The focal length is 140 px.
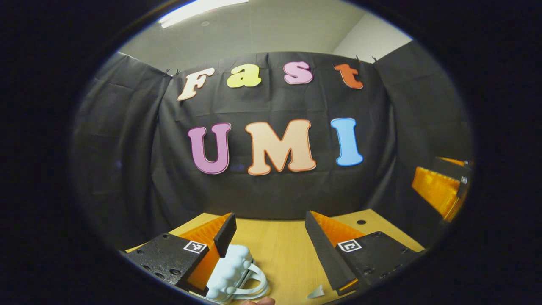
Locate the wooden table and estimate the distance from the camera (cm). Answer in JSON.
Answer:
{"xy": [279, 250], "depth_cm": 41.3}

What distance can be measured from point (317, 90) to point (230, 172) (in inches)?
28.21

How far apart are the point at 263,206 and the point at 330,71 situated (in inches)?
39.95

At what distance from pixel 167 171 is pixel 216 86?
755mm

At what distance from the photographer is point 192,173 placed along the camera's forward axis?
2.468ft

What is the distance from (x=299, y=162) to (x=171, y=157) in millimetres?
851

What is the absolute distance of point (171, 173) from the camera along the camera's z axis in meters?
0.775

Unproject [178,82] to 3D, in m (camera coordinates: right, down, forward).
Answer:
(-0.735, -0.662, 0.732)

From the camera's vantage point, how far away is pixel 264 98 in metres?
0.670

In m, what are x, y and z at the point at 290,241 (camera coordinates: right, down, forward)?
(0.080, 0.416, 0.470)

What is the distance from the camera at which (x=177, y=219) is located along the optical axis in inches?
30.36

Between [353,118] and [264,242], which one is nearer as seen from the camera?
[264,242]

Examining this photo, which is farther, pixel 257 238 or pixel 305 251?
pixel 257 238

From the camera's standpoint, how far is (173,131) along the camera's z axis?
2.469ft

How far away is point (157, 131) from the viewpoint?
2.541 feet

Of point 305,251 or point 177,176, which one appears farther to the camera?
point 177,176

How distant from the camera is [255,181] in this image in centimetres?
70.0

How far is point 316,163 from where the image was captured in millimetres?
658
